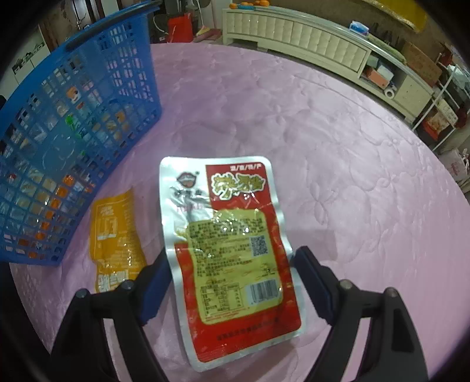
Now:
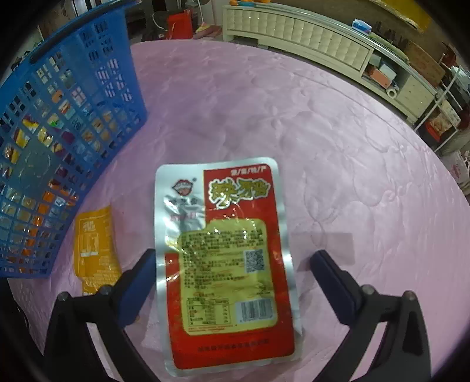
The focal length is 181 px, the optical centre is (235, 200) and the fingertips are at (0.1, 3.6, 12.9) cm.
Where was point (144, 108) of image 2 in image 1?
[160, 105]
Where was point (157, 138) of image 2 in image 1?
[173, 131]
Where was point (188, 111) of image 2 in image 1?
[201, 108]
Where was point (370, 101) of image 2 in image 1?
[365, 100]
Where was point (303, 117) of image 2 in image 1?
[303, 114]
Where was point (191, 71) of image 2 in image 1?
[200, 73]
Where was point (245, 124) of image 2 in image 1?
[252, 119]
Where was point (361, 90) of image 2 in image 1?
[357, 90]
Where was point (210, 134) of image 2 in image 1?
[222, 128]
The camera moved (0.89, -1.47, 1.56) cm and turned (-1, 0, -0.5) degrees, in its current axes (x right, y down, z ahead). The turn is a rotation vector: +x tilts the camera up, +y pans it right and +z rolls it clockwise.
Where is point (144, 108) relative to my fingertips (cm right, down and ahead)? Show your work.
Match in image 1: (160, 105)
Lens distortion: too large to triangulate
Depth by eye: about 13.6 cm
Right of the camera: about -8.5 cm
Down from the camera: about -8.6 cm
Offset = (right, down, depth) - fingertips = (-8.5, -8.6, 13.6) - (0.1, 3.6, 12.9) = (-8.6, -12.2, 0.7) cm
Between the fingers? no
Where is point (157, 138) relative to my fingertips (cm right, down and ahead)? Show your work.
Match in image 1: (173, 131)
Lens distortion: too large to triangulate
Depth by eye: about 13.6 cm
Right of the camera: about -6.6 cm
Down from the camera: about -5.3 cm
Offset = (right, down, depth) - fingertips = (-6.6, -5.3, 13.6) - (0.1, 3.6, 12.9) = (-6.7, -8.9, 0.7) cm
Between the fingers? no
